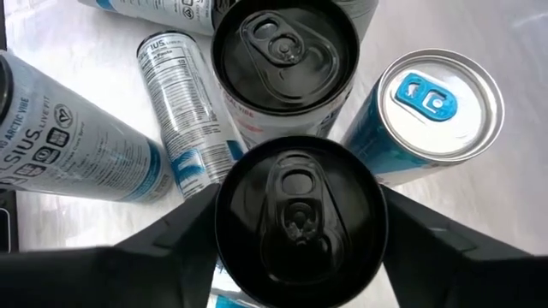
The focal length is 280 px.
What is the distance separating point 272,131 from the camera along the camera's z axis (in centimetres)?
10.8

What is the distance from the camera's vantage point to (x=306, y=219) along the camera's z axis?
8.6cm

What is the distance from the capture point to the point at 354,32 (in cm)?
10.1

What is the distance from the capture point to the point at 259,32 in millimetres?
107

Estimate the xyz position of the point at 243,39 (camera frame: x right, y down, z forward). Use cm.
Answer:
(-1.1, -4.3, 10.6)

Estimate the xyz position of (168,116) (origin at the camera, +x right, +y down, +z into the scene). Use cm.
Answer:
(-7.8, -2.7, 20.7)

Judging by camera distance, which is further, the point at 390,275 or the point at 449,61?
the point at 449,61

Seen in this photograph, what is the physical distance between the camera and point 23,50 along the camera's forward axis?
0.295 meters

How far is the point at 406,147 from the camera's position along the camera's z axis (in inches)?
4.42

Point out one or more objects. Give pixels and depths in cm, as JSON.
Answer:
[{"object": "upright black-topped aluminium can", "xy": [297, 222], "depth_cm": 8.6}]

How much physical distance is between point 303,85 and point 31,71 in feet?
0.379

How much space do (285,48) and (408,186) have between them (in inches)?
7.47

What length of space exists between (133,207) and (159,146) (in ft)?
0.210

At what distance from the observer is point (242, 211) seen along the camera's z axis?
0.090 m

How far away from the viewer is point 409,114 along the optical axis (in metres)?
0.117

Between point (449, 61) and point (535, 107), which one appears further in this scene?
point (535, 107)

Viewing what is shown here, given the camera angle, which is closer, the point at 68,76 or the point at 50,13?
the point at 68,76

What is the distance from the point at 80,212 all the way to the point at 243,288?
0.770 feet
